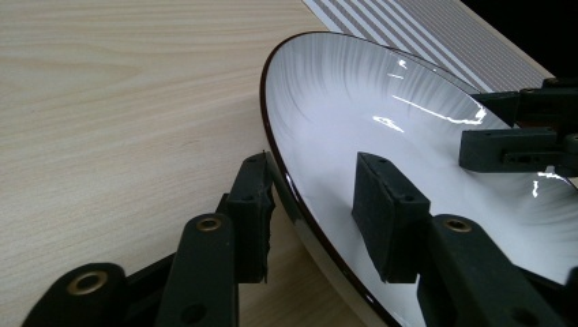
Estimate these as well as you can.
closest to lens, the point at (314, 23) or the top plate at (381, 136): top plate at (381, 136)
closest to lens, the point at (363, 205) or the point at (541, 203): point at (363, 205)
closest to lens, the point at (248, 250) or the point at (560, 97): point at (248, 250)
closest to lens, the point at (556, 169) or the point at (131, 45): point at (556, 169)
